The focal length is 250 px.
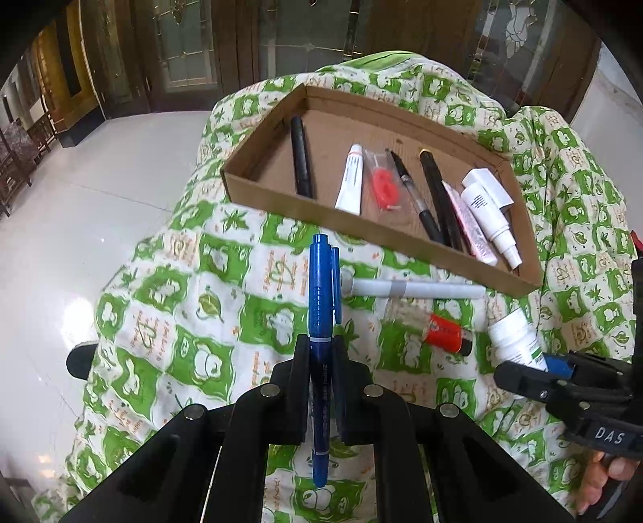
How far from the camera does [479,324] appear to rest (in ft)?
0.59

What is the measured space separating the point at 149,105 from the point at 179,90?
382 mm

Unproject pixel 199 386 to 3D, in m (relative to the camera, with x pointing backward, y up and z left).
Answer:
(-0.130, -0.068, 0.074)

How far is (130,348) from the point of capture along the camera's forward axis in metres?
0.13

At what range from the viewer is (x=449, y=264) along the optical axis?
0.607 feet

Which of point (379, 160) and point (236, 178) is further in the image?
point (379, 160)

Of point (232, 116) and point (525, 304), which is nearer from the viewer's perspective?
point (525, 304)

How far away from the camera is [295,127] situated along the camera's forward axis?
237 millimetres

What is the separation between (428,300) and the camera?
18.3 centimetres

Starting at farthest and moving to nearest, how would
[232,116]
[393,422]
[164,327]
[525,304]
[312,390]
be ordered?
[232,116] > [525,304] > [164,327] > [312,390] > [393,422]

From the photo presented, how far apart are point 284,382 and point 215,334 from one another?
0.07m

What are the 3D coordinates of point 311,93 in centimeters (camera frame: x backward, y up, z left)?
(-26.1, 24.3, 0.9)

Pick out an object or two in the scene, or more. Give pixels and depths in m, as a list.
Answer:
- blue plastic pen [320, 306]: 0.114 m

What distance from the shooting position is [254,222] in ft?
0.62

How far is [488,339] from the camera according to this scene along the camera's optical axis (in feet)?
0.58

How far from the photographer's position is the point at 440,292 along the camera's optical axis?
179 mm

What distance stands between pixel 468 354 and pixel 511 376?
0.06 m

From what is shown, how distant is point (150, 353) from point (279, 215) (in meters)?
0.14
